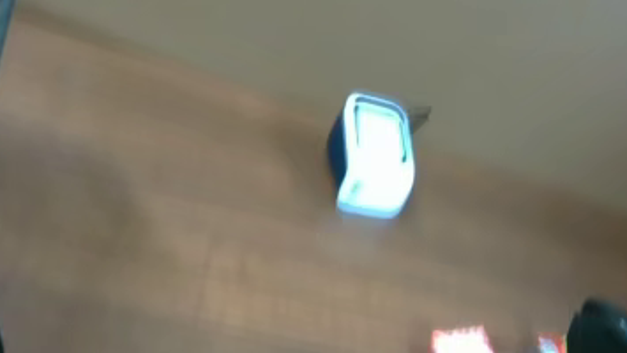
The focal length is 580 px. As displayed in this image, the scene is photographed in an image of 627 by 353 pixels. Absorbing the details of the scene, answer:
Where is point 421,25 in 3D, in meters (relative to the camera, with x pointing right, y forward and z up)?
(0.139, 0.737, 0.196)

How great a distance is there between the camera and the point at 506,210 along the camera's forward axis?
85.6 centimetres

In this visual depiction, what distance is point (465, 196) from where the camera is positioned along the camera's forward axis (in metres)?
0.837

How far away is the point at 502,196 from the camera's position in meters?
0.881

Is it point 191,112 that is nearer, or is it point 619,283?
point 191,112

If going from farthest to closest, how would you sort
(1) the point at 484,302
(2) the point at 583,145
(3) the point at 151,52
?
(2) the point at 583,145 > (3) the point at 151,52 > (1) the point at 484,302

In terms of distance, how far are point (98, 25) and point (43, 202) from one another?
0.301m

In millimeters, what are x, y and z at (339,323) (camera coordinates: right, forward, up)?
(25, 573, -142)

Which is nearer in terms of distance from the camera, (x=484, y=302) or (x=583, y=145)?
(x=484, y=302)

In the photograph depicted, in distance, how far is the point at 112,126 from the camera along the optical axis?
634 millimetres

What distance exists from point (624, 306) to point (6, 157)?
78.8 centimetres

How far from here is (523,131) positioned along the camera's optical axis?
0.858 metres

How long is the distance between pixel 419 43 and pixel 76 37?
0.450 metres

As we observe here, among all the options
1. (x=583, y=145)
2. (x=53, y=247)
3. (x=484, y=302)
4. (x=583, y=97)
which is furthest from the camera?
(x=583, y=145)

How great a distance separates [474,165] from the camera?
0.900m

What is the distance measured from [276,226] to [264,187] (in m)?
0.058

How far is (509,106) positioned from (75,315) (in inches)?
24.94

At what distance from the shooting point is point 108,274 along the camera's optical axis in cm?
50.0

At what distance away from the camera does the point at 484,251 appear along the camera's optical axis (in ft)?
2.508

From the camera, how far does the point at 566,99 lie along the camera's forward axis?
0.820 metres

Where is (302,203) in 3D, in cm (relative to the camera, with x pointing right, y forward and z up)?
(-1.3, 67.7, -3.1)

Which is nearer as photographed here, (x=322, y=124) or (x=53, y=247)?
(x=53, y=247)

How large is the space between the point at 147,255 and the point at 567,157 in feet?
2.168
